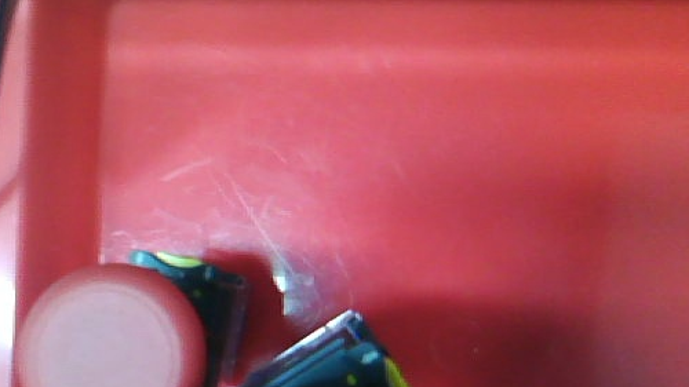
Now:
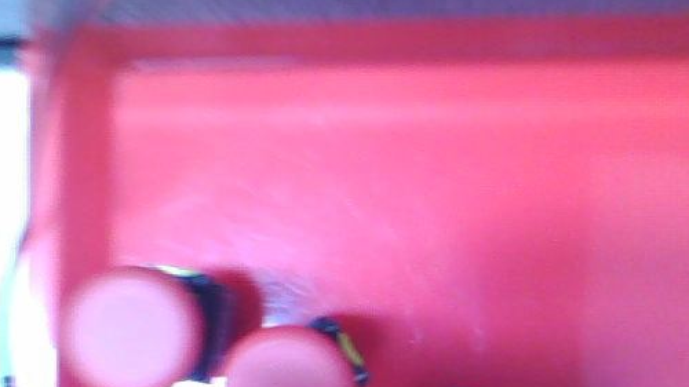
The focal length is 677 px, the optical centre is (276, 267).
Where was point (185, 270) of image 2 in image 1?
[187, 259]
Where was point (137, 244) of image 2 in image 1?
[129, 217]
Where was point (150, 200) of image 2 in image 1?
[147, 161]
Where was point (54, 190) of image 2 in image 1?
[19, 147]
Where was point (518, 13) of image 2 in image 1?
out of view
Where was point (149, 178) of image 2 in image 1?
[146, 133]
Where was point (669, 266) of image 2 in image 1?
out of view
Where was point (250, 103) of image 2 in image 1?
[277, 39]
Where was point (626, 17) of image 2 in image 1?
out of view
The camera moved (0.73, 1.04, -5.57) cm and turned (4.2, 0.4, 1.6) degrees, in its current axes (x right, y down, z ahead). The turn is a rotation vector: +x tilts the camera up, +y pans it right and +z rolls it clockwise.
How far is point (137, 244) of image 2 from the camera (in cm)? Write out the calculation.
Match in image 1: (129, 217)
Lens distortion: small
Without the rotation = (129, 217) rotated by (-4.2, -0.4, -1.6) degrees = (124, 271)
Parallax in y = 271 - 244 = 27 px
Pixels from centre = 271 - 267 = 4 px
Depth = (focal length · move down - pixels from centre · move ahead) / parallax = (677 · 1.04 - 4 · (-5.57)) / 27 = (704.08 - (-22.28)) / 27 = 726.36 / 27 = 26.9 cm
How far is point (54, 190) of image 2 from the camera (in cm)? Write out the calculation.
Match in image 1: (19, 147)
Lens distortion: small
Without the rotation = (19, 147) rotated by (-4.2, -0.4, -1.6) degrees = (14, 205)
Parallax in x = 14 - 54 = -40 px
Pixels from centre = 14 - 276 = -262 px
Depth = (focal length · move right - pixels from centre · move ahead) / parallax = (677 · 0.73 - (-262) · (-5.57)) / (-40) = (494.21 - 1459.34) / (-40) = -965.13 / (-40) = 24.1 cm
